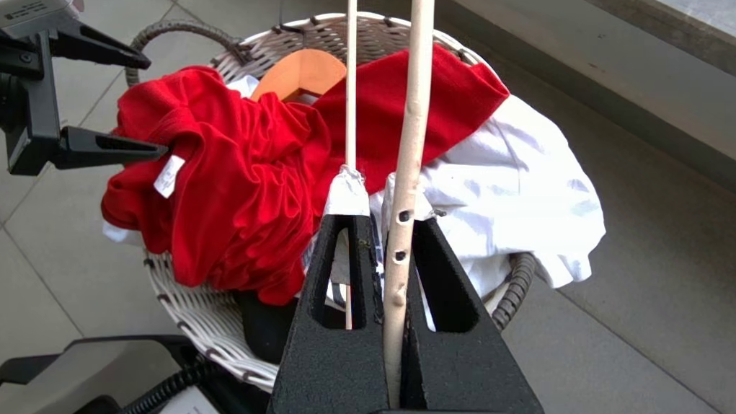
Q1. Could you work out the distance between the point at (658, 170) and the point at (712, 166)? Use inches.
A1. approx. 2.4 in

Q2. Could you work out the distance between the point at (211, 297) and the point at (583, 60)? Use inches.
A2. approx. 20.4 in

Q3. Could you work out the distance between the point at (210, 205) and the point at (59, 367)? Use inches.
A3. approx. 16.0 in

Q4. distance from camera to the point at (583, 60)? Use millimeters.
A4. approx. 588 mm

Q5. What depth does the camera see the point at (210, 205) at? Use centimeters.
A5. approx. 34.9 cm

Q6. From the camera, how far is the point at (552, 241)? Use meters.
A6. approx. 0.328 m

